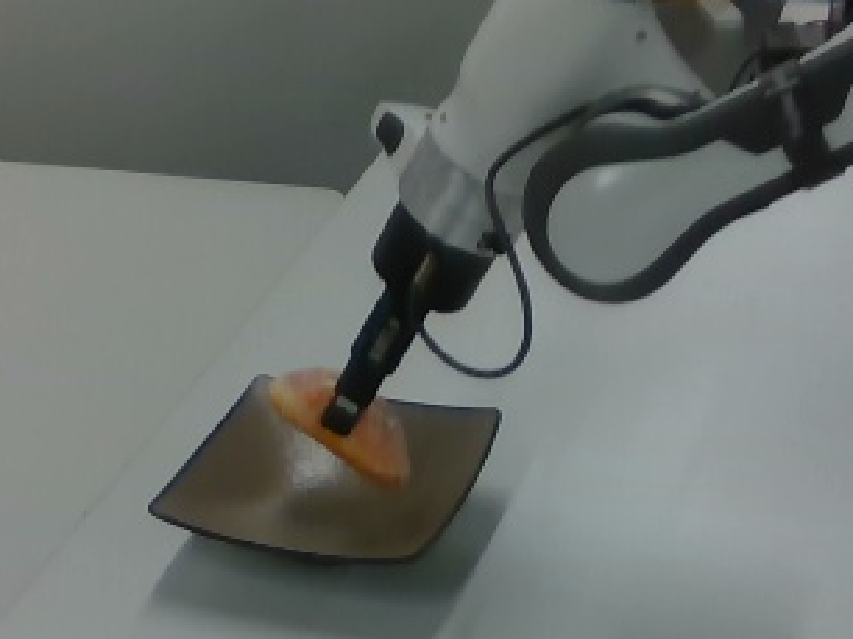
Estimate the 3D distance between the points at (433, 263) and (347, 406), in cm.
13.4
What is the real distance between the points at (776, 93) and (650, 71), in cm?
12.3
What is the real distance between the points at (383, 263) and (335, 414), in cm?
12.3
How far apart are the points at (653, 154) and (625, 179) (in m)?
0.020
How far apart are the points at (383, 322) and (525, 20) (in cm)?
22.2
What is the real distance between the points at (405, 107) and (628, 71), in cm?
17.1
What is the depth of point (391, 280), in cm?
111.9
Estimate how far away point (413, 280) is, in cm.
111.0
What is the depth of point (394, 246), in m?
1.111
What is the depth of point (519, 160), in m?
1.043
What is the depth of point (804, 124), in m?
0.898
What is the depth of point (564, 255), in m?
0.963
